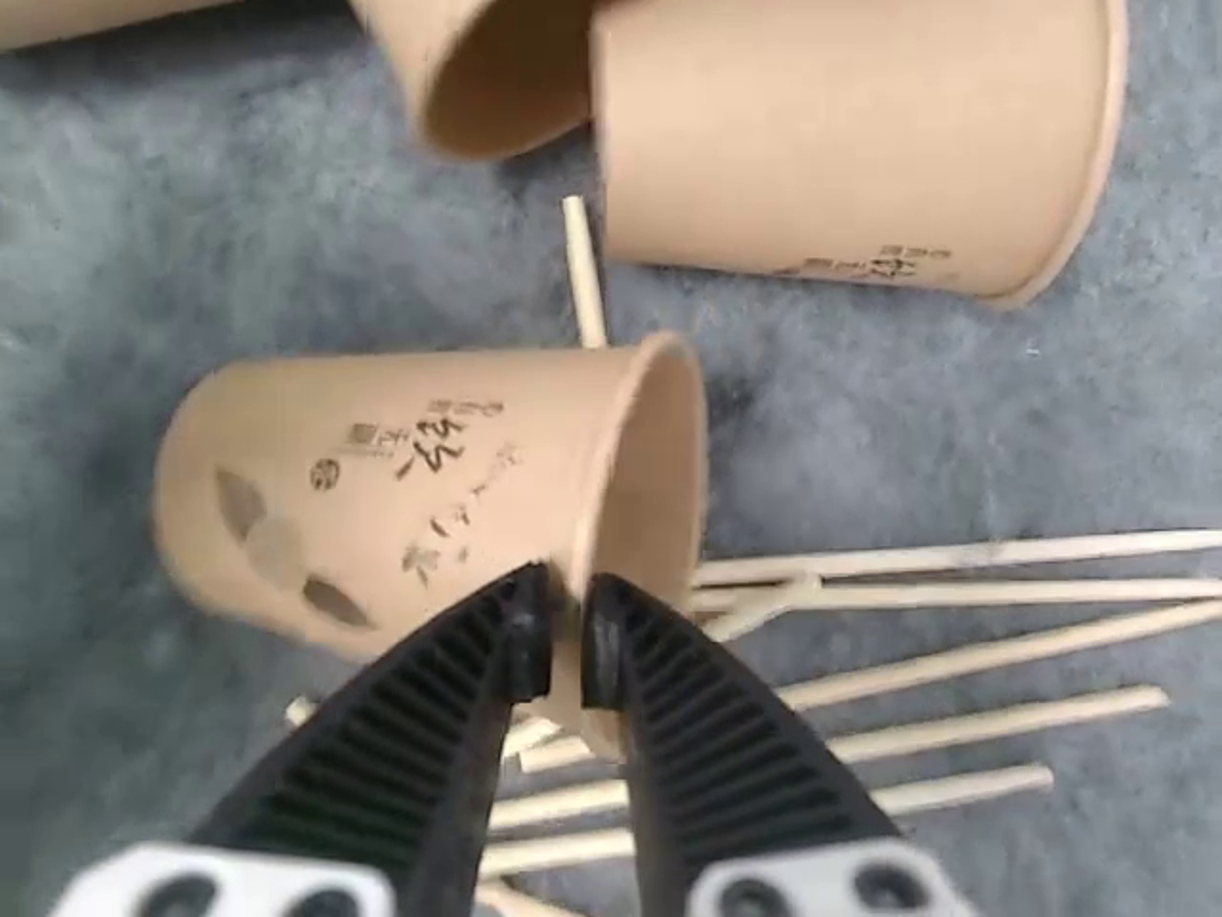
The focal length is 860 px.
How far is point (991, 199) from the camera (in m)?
0.16
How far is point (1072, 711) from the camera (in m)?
0.23
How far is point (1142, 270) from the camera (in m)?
0.23
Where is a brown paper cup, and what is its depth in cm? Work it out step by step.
Location: (881, 142)
Edges: (602, 151), (1112, 151)
Apparent size = 1112 - 602 = 510 px
Physical size ≈ 9.2 cm
Distance from the camera = focal length · physical size / apparent size = 860 · 9.2 / 510 = 15.5 cm
